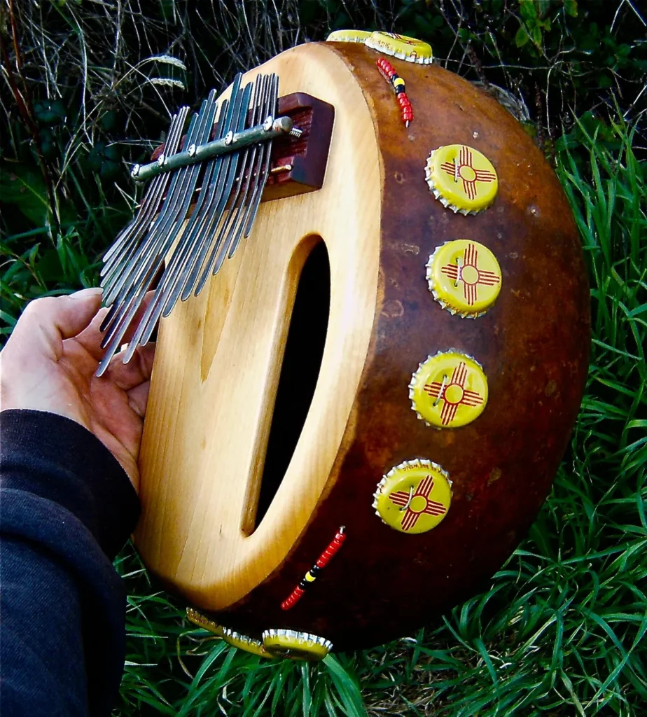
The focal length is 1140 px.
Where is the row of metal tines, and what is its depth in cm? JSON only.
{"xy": [174, 225], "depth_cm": 47.3}
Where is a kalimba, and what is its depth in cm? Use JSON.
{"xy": [345, 346], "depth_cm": 39.9}
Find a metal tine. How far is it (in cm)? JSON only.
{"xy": [138, 298], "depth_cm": 47.1}
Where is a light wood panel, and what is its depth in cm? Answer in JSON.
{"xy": [247, 367], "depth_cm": 45.2}
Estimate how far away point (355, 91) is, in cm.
42.6
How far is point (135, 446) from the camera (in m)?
0.527
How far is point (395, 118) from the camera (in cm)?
41.7
